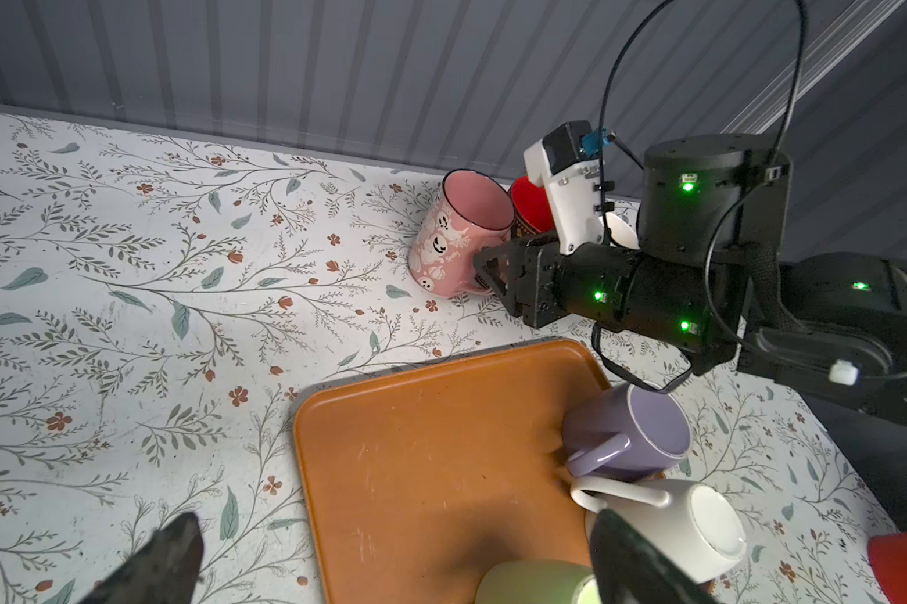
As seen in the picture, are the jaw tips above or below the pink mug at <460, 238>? Below
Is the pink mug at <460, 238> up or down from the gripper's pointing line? Down
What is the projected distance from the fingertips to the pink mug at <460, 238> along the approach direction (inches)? Approx. 13.3 inches
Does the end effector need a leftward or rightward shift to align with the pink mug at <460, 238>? Right
